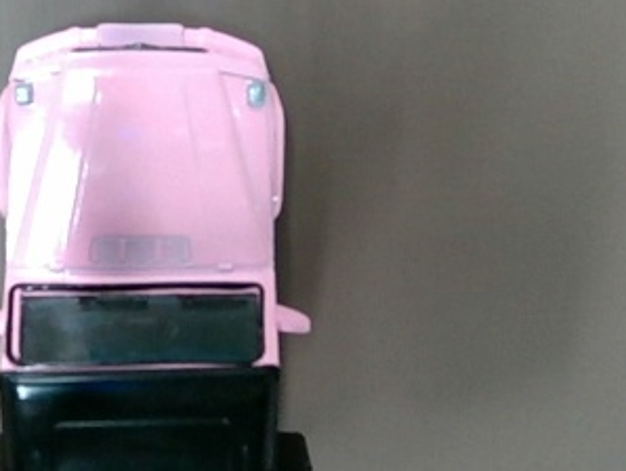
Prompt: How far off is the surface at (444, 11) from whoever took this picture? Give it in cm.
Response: 16.2 cm

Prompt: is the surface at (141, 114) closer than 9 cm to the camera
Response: No

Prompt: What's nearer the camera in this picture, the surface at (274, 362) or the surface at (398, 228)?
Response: The surface at (274, 362)

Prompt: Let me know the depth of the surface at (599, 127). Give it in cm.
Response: 17.4 cm

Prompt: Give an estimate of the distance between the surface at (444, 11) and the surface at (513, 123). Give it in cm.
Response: 2.7 cm

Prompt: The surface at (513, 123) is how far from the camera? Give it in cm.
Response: 17.1 cm

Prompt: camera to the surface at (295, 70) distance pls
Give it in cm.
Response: 16.0 cm

